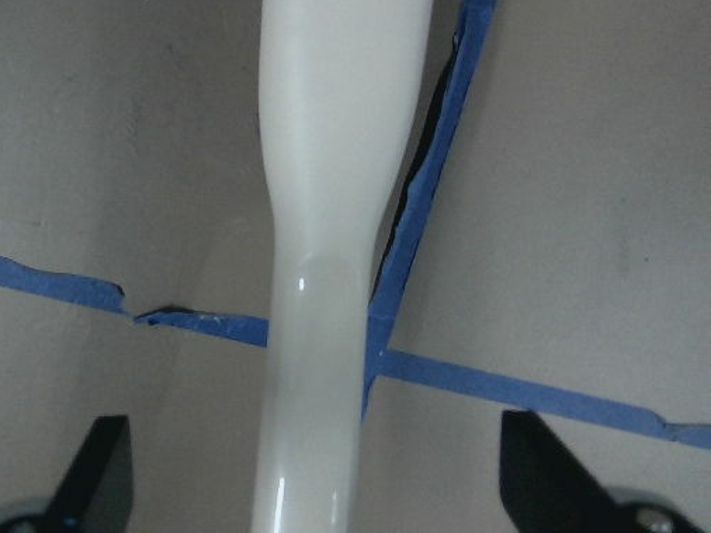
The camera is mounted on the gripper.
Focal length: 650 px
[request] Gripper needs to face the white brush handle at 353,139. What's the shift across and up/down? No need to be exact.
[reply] right 8 mm, up 72 mm
